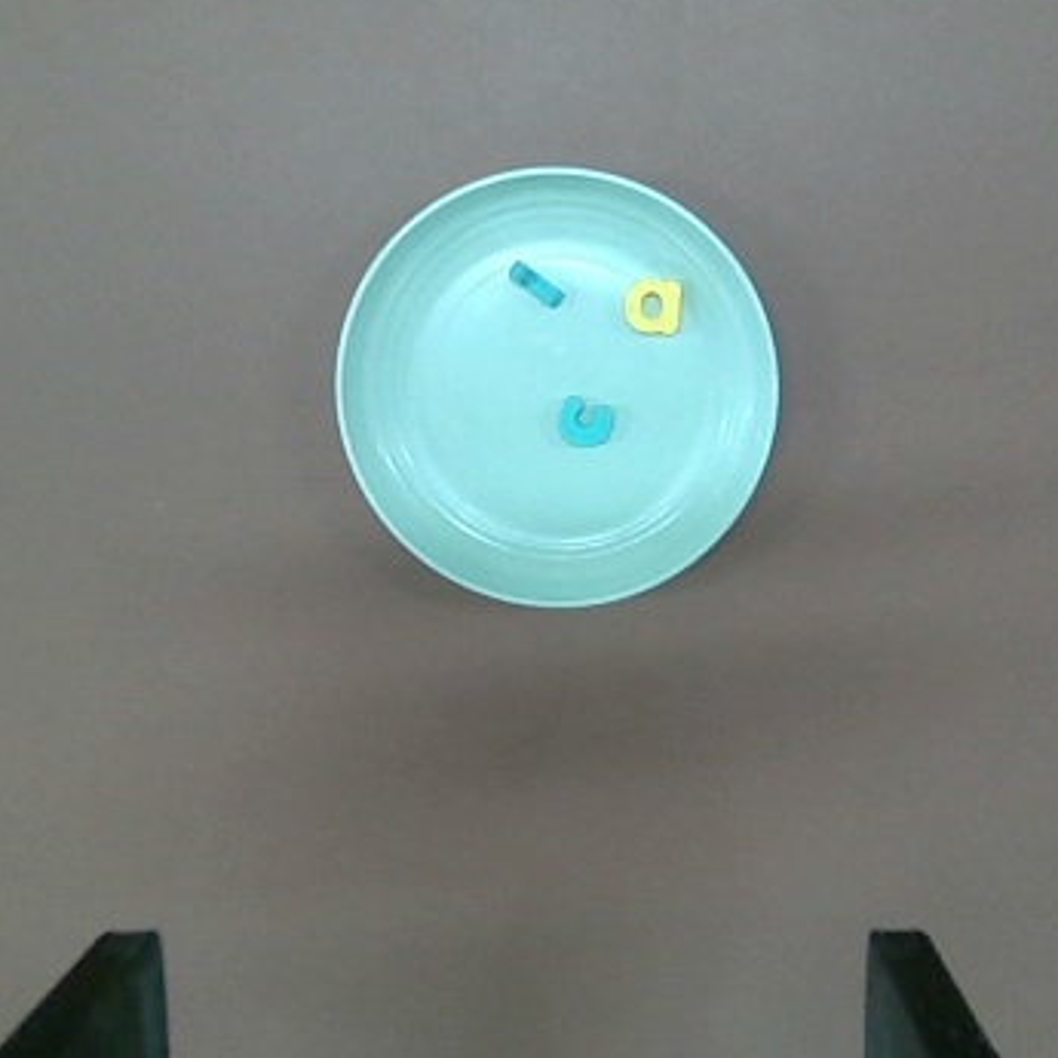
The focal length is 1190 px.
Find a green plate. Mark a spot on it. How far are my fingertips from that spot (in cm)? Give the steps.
Where the fingertips would meet: pixel (520, 956), depth ≈ 16.4 cm
Green plate: pixel (486, 317), depth ≈ 54.1 cm
Forward = object depth − fingertip depth = 54.1 − 16.4 = 37.7 cm
Right of the fingertips ≈ -3.9 cm
Down from the fingertips ≈ -14.8 cm
Distance = √(forward² + right² + down²) = √(37.7² + (-3.9)² + (-14.8)²) = 40.7 cm
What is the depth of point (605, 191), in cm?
51.4
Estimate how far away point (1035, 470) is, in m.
0.562
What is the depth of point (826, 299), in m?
0.545
